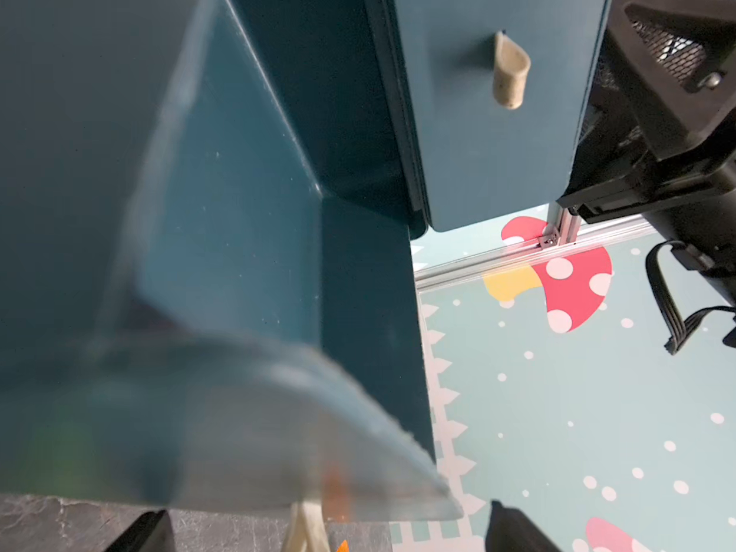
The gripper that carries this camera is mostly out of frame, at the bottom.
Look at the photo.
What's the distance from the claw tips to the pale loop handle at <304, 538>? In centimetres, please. 0.6
